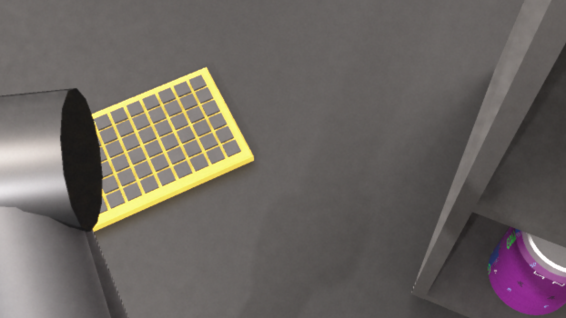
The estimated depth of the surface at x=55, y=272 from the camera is 9.5 in.
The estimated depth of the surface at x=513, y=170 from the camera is 18.7 in.
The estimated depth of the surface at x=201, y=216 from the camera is 28.5 in.
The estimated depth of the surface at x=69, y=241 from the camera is 9.8 in.
